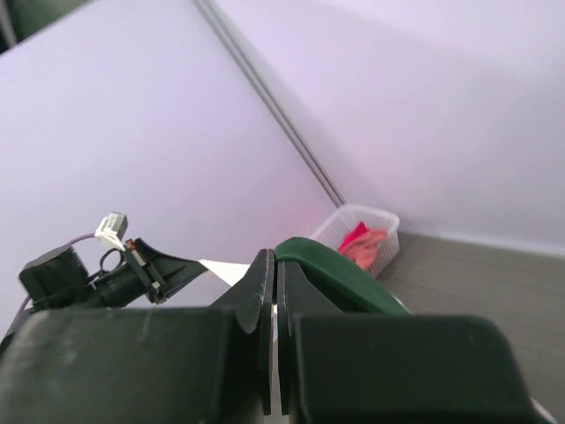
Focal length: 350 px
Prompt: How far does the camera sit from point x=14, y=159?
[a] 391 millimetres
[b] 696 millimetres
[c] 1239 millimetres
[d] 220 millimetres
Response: [b]

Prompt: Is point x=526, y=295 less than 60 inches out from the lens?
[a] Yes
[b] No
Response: [a]

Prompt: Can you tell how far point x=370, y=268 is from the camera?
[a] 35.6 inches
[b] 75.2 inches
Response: [a]

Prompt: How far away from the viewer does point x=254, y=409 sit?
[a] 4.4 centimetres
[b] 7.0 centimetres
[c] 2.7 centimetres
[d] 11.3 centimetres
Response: [b]

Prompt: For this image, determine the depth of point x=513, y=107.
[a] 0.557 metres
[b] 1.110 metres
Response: [a]

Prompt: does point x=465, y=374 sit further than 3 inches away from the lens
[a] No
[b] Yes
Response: [a]

